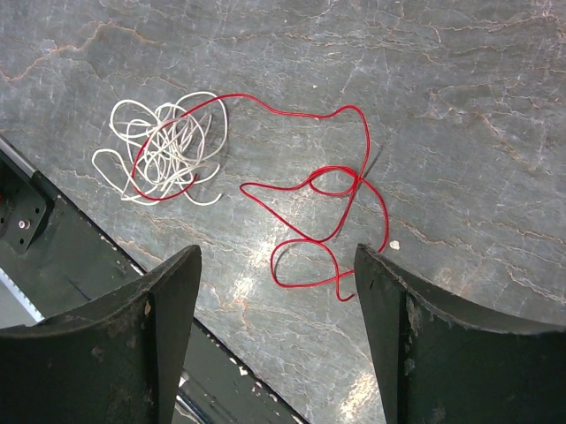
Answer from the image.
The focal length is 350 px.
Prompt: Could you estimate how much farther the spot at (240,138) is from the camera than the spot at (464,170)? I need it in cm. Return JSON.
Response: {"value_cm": 6.0}

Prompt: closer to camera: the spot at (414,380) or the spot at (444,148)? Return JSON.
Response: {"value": "spot at (414,380)"}

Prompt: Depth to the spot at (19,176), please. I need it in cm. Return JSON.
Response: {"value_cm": 37.1}

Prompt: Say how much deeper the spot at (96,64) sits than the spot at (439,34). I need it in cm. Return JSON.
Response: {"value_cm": 11.2}

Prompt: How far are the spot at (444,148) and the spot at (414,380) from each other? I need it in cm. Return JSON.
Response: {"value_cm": 19.1}

